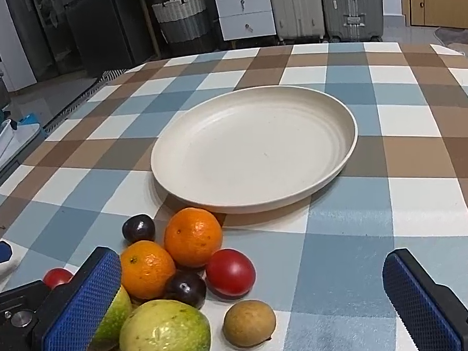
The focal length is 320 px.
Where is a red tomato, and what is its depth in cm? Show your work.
Position in the image: (230, 271)
Edges: (209, 260), (251, 287)
Size in the image = sqrt((251 - 209)**2 + (287 - 260)**2) = 50 px
Real size ~ 3.1 cm
Depth = focal length * real size / size in the image = 320 * 3.1 / 50 = 19.8 cm
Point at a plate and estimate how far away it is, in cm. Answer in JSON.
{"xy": [252, 149], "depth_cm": 31.7}
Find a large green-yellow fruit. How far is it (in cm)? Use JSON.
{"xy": [166, 336], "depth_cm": 13.4}
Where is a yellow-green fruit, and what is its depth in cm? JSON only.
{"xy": [106, 339], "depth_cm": 15.4}
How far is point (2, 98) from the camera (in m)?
1.457
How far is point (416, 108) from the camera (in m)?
0.333
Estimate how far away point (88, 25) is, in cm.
198.6
